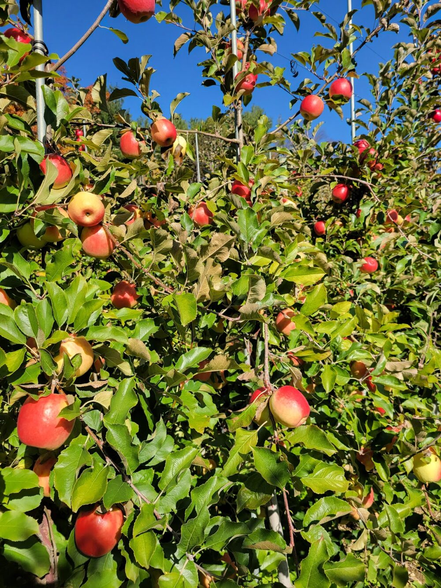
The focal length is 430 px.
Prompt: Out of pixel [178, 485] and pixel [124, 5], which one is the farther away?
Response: pixel [124, 5]

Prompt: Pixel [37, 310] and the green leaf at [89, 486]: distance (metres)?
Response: roughly 0.253 metres

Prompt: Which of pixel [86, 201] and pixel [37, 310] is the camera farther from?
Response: pixel [86, 201]

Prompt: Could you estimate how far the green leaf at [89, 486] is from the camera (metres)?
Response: roughly 0.550 metres

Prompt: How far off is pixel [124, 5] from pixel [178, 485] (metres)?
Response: roughly 0.773 metres

